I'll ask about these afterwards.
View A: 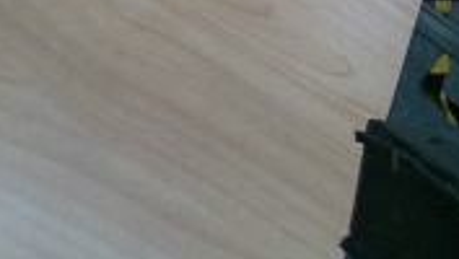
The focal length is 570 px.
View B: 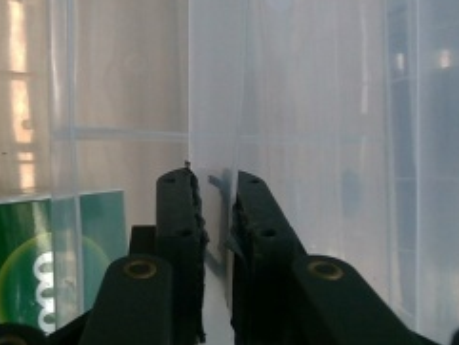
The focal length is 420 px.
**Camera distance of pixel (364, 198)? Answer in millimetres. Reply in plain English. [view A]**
From where the picture was taken, pixel (364, 198) is about 100mm away.

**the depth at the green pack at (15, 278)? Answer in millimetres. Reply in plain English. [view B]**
The range from the camera to the green pack at (15, 278) is 161mm.

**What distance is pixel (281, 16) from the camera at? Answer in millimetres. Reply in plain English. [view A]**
The photo places pixel (281, 16) at a depth of 247mm.

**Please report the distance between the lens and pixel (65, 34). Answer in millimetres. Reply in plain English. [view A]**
Pixel (65, 34) appears at a camera distance of 194mm.

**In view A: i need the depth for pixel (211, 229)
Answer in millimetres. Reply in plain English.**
Pixel (211, 229) has a depth from the camera of 194mm.

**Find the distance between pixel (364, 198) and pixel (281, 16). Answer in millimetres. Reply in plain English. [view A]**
Between pixel (364, 198) and pixel (281, 16), the distance is 158mm.

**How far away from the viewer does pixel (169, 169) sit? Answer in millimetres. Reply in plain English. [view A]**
The distance from the camera to pixel (169, 169) comes out to 195mm.

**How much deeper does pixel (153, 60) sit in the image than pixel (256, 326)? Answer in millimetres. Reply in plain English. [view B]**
The range offset of pixel (153, 60) beyond pixel (256, 326) is 186mm.

